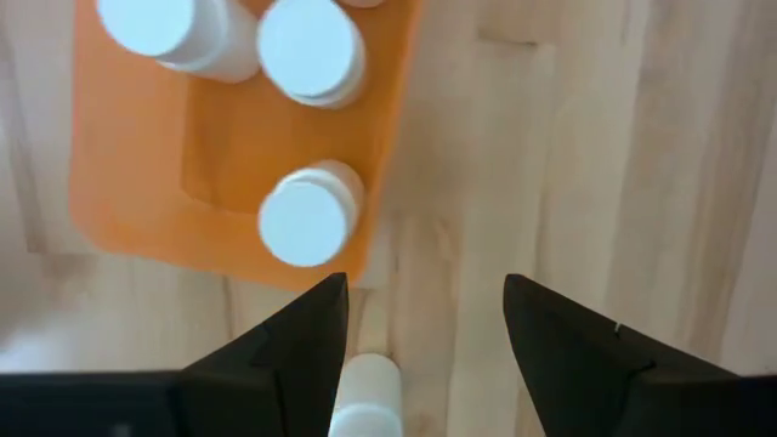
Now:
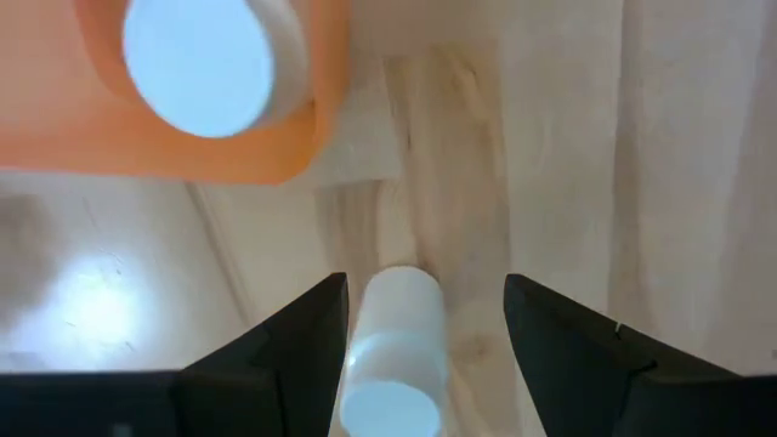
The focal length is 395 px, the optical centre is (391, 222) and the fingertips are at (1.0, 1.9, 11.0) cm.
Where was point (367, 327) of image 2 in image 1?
[344, 399]
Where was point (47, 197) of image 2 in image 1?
[102, 259]
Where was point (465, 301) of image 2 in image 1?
[416, 384]
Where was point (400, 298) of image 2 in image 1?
[370, 378]
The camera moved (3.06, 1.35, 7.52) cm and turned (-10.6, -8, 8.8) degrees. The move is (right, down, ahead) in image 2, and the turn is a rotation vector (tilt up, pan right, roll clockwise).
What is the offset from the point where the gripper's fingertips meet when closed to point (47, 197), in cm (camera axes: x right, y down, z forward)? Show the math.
Same point in image 1: (102, 259)
Lens distortion: small
With the camera's turn undone = (102, 259) rotated by (10.6, 8, -8.8) degrees = (184, 222)
Parallax in x = 184 - 47 = 137 px
Pixels from centre = 184 - 391 = -207 px
Depth = (focal length · move right - pixels from centre · move ahead) / parallax = (395 · 3.06 - (-207) · 7.52) / 137 = (1208.7 - (-1556.64)) / 137 = 2765.34 / 137 = 20.2 cm
Right of the camera ≈ -17.9 cm
Down from the camera ≈ -1.3 cm
From the fingertips = (right, down, depth) - fingertips = (-17.9, -1.3, 20.2) - (1.0, 1.9, 11.0) = (-18.9, -3.2, 9.2) cm
Between the fingers? no
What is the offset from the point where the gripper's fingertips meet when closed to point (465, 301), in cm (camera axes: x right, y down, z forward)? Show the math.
Same point in image 1: (416, 384)
Lens distortion: small
With the camera's turn undone = (416, 384) rotated by (10.6, 8, -8.8) degrees = (488, 297)
Parallax in x = 488 - 465 = 23 px
Pixels from centre = 488 - 391 = 97 px
Depth = (focal length · move right - pixels from centre · move ahead) / parallax = (395 · 3.06 - 97 · 7.52) / 23 = (1208.7 - 729.44) / 23 = 479.26 / 23 = 20.8 cm
Right of the camera = (x - centre x) · depth / focal length = (465 - 391) · 20.8 / 395 = 3.9 cm
Down from the camera = (y - centre y) · depth / focal length = (301 - 222) · 20.8 / 395 = 4.2 cm
From the fingertips = (right, down, depth) - fingertips = (3.9, 4.2, 20.8) - (1.0, 1.9, 11.0) = (2.9, 2.3, 9.8) cm
Between the fingers? no
